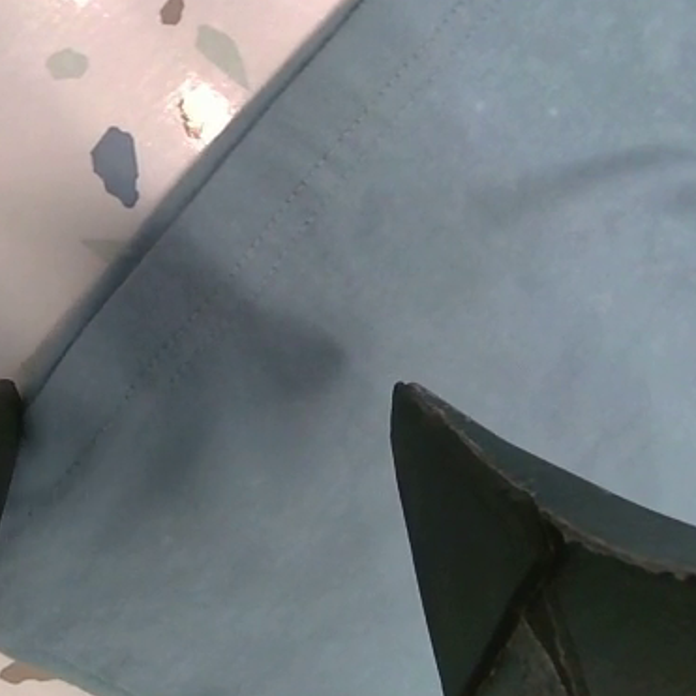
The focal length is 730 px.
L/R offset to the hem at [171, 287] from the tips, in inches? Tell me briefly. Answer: It comes to 0.3 in left.
